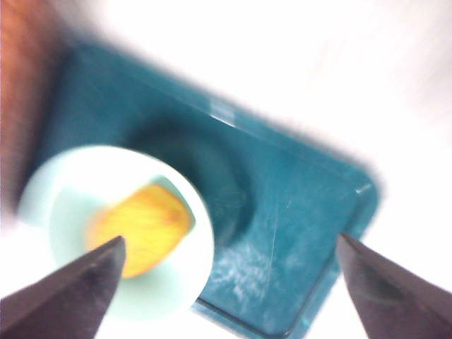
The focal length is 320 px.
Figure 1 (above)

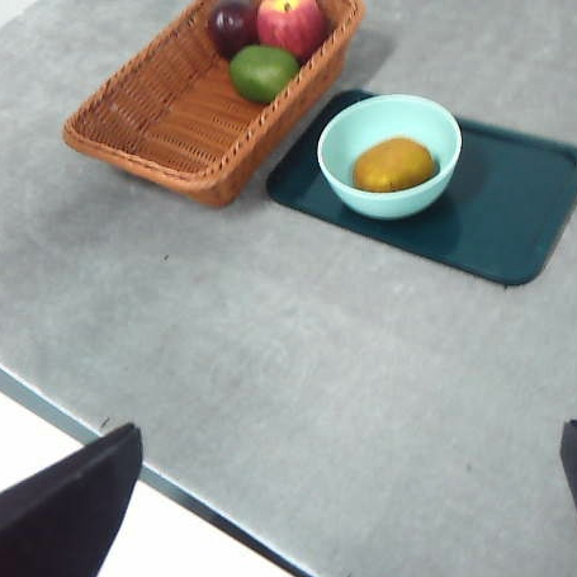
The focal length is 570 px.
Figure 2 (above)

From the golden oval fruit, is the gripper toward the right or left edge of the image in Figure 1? Right
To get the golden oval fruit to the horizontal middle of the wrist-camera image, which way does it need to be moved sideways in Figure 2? Left
